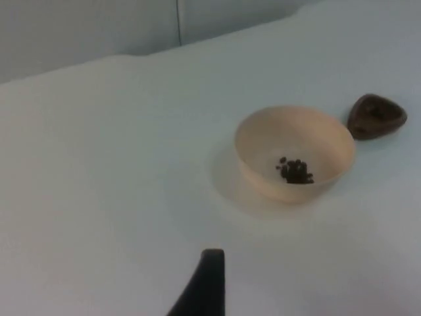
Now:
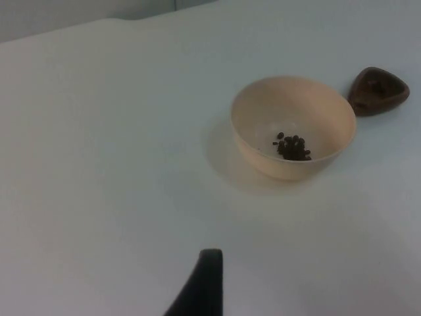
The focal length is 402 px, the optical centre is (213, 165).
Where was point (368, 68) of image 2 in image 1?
[366, 95]
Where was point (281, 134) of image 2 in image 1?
[284, 158]
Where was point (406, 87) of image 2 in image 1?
[404, 111]
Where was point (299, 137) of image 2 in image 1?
[301, 161]
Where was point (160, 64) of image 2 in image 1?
[167, 96]
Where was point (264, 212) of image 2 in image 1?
[270, 234]
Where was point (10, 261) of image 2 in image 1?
[26, 287]
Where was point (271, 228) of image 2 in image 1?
[277, 250]
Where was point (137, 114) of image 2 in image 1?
[146, 144]
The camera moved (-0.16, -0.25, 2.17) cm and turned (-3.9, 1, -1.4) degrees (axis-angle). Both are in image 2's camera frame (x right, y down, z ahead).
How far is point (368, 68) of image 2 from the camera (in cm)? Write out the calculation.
Match in image 1: (366, 95)
Lens distortion: small
Without the rotation = (366, 95) rotated by (3.9, -1, 1.4) degrees = (362, 71)
Disparity in x = 362 - 368 = -6 px, too small to triangulate
Depth ≈ 59.9 cm
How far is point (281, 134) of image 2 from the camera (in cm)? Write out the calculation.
Match in image 1: (284, 158)
Lens distortion: small
Without the rotation = (284, 158) rotated by (3.9, -1, 1.4) degrees = (277, 132)
Disparity in x = 277 - 281 = -4 px, too small to triangulate
Depth ≈ 53.4 cm
